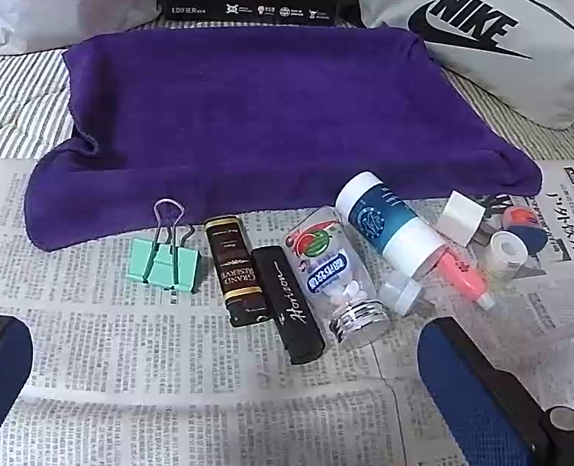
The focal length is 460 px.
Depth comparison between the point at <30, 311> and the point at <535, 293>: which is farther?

The point at <535, 293>

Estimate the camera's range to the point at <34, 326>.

Approximately 9.4 in

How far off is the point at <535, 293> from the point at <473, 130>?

Approximately 5.8 in

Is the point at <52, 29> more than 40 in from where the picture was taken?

No

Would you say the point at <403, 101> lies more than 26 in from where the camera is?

No

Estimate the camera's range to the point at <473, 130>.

Approximately 14.4 in

